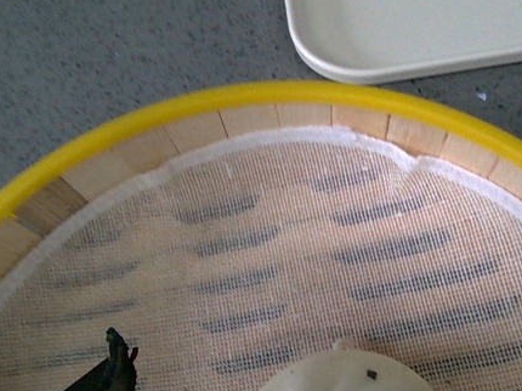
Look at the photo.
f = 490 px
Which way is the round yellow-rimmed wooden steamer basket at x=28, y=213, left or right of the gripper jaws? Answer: left
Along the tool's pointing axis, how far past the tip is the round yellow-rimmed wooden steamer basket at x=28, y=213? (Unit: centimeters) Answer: around 5.6 cm
